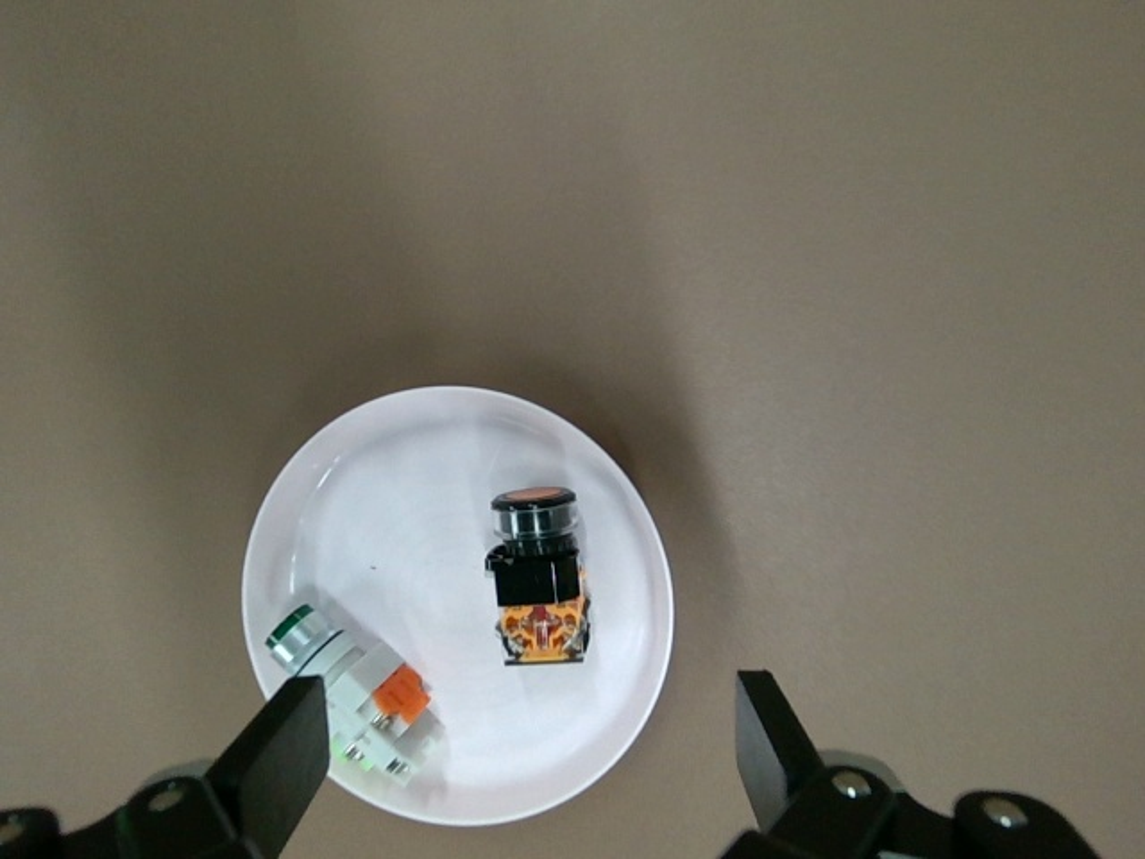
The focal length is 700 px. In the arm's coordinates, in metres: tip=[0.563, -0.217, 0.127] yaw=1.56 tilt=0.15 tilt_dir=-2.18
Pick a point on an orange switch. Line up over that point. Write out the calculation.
Orange switch: at (539, 577)
Where the gripper would land: (582, 572)
Offset right in the image ≈ -0.016 m
Offset up in the image ≈ 0.000 m
Image right, in the arm's axes = (cos(yaw), sin(yaw)) = (cos(1.56), sin(1.56)) = (0.011, 1.000)
Image up, in the arm's axes = (-sin(yaw), cos(yaw)) = (-1.000, 0.011)
Move = offset right × image right + offset up × image up = -0.016 × (0.011, 1.000) + 0.000 × (-1.000, 0.011) = (0.000, -0.016) m
Target = tip + move = (0.563, -0.217) + (0.000, -0.016) = (0.563, -0.233) m
Distance to move = √(0.000² + (-0.016)²) = 0.016 m
Already lined up (within 0.02 m)? 0.016 < 0.02, so yes
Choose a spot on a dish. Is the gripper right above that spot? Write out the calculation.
Dish: at (313, 503)
Where the gripper would land: (582, 572)
Offset right in the image ≈ -0.120 m
Offset up in the image ≈ 0.025 m
Image right, in the arm's axes = (cos(yaw), sin(yaw)) = (cos(1.56), sin(1.56)) = (0.011, 1.000)
Image up, in the arm's axes = (-sin(yaw), cos(yaw)) = (-1.000, 0.011)
Move = offset right × image right + offset up × image up = -0.120 × (0.011, 1.000) + 0.025 × (-1.000, 0.011) = (-0.026, -0.120) m
Target = tip + move = (0.563, -0.217) + (-0.026, -0.120) = (0.537, -0.337) m
Distance to move = √((-0.026)² + (-0.120)²) = 0.123 m
Lined up (within 0.02 m)? 0.123 ≥ 0.02, so no
